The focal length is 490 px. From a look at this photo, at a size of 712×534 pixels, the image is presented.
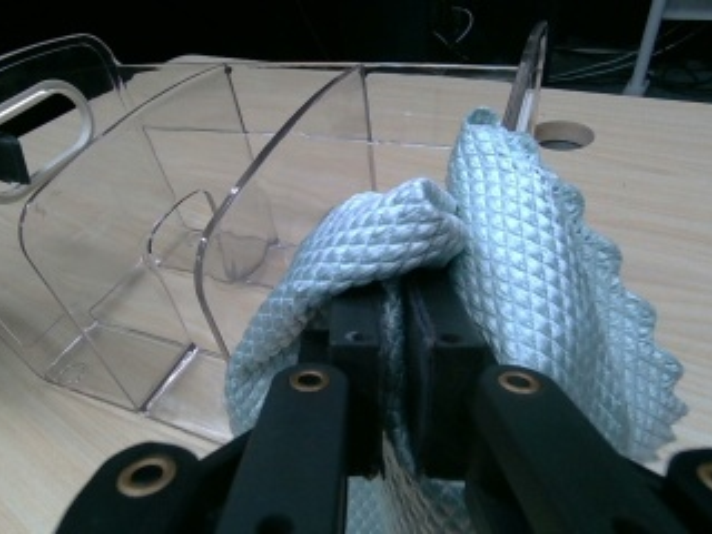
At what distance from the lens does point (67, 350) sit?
0.287 metres

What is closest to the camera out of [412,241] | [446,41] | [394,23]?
[412,241]

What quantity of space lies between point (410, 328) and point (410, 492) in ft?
0.093

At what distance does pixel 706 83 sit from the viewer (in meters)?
1.787

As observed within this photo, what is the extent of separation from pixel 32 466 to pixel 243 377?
0.660 ft

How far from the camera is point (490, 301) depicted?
0.087 meters

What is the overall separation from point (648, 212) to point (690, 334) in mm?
101

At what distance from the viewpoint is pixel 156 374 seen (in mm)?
265

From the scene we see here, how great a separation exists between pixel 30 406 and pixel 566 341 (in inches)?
11.28

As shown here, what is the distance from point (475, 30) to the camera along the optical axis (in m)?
1.824

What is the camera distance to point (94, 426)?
245mm

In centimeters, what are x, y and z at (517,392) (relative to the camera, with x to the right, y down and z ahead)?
(2.2, 1.7, 6.6)

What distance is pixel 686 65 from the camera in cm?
188.2

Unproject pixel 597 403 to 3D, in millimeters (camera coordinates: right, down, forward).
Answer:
(44, 25, 90)

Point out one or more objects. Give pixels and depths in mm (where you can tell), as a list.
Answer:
- organizer [145, 201]
- cloth [523, 243]: 89 mm

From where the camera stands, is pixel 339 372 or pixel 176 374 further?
pixel 176 374

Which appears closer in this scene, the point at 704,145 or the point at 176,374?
the point at 176,374

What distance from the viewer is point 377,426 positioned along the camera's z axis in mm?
78
